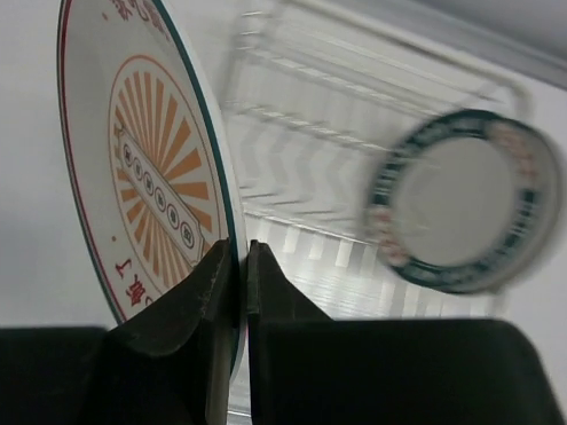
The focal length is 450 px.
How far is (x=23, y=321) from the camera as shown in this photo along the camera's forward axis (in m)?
0.405

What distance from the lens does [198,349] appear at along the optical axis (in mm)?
63

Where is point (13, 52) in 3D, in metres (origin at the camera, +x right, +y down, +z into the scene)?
(-0.267, -0.158, 0.421)

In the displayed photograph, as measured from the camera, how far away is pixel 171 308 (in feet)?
0.283

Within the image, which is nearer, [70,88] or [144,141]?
[144,141]

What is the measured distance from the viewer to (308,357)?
33mm

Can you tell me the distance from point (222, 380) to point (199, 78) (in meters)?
0.092

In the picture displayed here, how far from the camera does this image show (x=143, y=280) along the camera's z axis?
0.213 m

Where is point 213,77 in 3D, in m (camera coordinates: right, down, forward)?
(-0.075, -0.145, 0.473)

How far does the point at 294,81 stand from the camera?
19.65 inches

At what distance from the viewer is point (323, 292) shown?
488 mm

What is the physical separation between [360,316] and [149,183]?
36.0 cm

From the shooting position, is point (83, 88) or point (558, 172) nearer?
point (83, 88)

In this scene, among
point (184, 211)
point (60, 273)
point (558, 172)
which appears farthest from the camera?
point (60, 273)

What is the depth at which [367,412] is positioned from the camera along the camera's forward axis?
0.101 ft

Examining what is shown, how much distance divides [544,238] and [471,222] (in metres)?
0.073

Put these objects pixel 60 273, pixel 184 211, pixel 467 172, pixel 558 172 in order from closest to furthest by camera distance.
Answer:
pixel 184 211 → pixel 558 172 → pixel 60 273 → pixel 467 172

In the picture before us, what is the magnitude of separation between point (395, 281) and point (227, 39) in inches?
12.87

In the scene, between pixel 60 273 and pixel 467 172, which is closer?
pixel 60 273

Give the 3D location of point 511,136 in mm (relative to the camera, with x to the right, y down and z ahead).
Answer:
(218, -73, 434)

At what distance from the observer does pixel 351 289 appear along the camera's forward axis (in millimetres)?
497

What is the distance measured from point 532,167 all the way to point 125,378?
17.48 inches

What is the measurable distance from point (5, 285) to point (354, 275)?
1.143 ft
